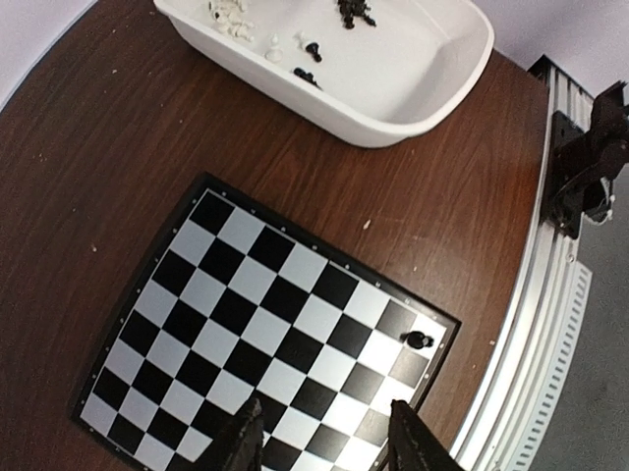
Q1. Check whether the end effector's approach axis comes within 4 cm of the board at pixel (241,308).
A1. No.

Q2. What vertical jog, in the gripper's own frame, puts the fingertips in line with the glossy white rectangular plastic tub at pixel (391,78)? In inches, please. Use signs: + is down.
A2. -4.8

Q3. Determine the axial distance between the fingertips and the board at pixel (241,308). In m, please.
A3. 0.159

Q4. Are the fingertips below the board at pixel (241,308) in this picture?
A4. Yes.

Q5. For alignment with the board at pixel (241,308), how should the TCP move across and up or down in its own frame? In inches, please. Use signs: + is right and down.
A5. (-2.8, 2.8)

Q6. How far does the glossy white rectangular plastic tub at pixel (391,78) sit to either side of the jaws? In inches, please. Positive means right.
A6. 3.0

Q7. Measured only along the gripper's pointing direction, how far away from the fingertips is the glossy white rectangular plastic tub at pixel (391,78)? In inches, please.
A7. 13.5

